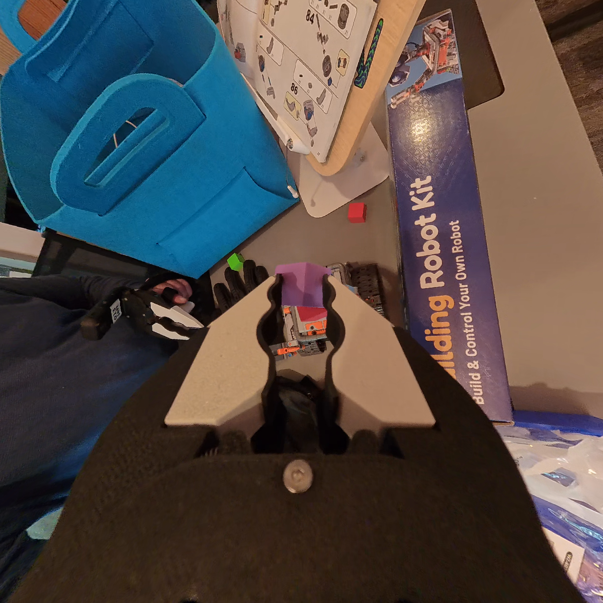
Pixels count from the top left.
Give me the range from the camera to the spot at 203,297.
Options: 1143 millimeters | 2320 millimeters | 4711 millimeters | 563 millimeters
563 millimeters
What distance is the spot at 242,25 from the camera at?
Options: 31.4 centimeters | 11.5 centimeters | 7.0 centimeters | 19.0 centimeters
31.4 centimeters
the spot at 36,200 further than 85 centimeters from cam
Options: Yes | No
No
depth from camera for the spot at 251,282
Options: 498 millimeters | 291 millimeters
498 millimeters
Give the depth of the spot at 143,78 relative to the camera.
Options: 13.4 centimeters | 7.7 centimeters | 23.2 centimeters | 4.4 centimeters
23.2 centimeters
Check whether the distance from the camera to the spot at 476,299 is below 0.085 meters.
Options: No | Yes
No
